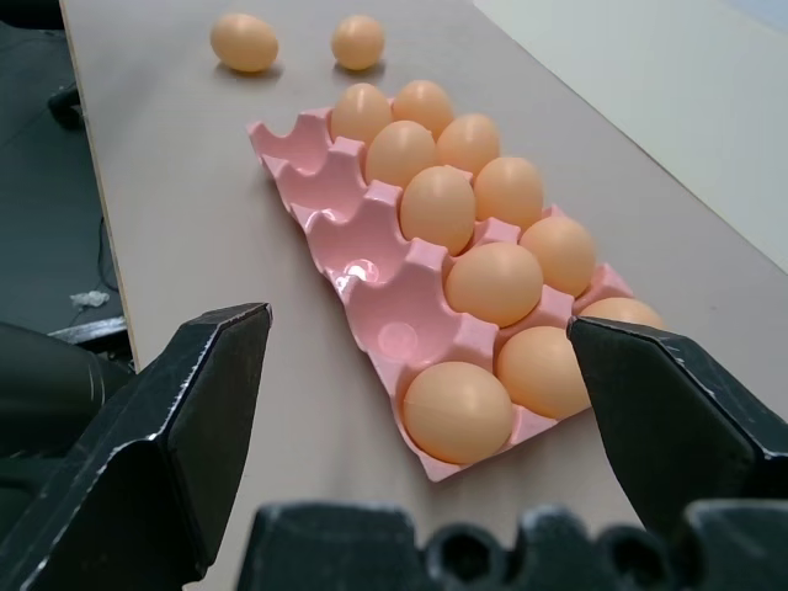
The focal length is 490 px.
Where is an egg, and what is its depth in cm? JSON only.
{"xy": [458, 413], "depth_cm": 17.6}
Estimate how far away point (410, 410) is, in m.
0.18
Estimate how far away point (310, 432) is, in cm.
20.4
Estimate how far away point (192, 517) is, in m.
0.06
